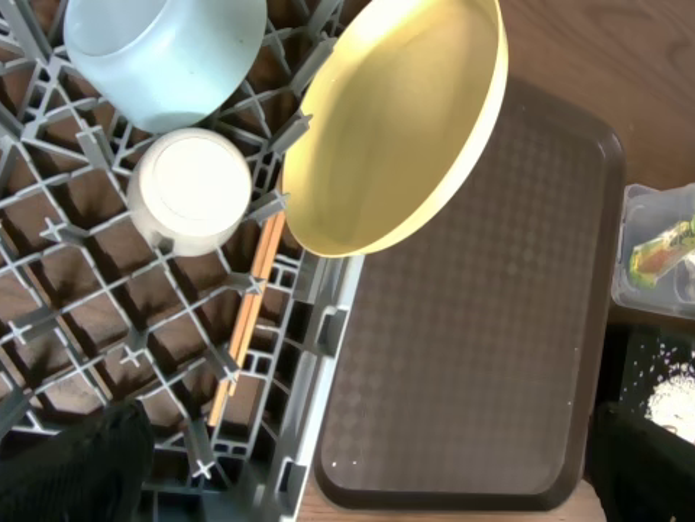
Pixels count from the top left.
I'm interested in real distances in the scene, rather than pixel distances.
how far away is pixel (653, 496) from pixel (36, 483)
9.3 centimetres
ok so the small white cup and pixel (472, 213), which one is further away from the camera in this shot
Pixel (472, 213)
